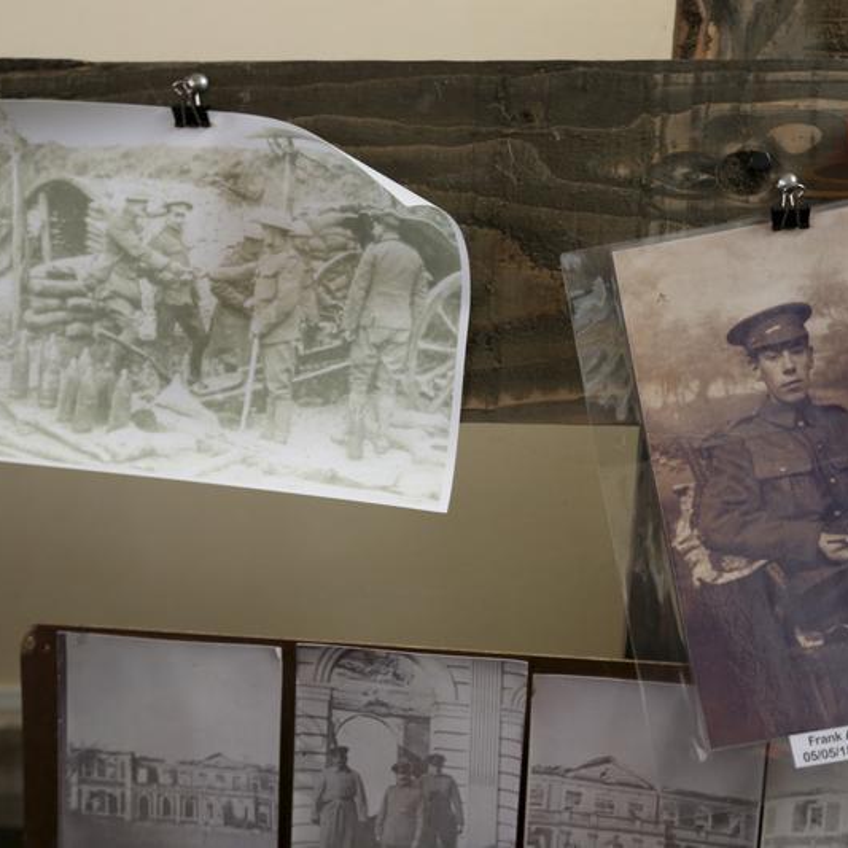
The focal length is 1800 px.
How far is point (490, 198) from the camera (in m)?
0.98
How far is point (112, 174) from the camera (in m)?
0.99
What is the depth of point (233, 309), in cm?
99.2
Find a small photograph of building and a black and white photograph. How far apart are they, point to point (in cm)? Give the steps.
Small photograph of building: at (169, 743), depth ≈ 105.9 cm
Black and white photograph: at (193, 306), depth ≈ 99.3 cm
Gap in the image plane ≈ 25.4 cm
Depth gap = 105.9 - 99.3 = 6.6 cm
Straight-line distance = sqrt(gap in the image plane^2 + depth gap^2) = sqrt(25.4^2 + 6.6^2) = 26.2 cm
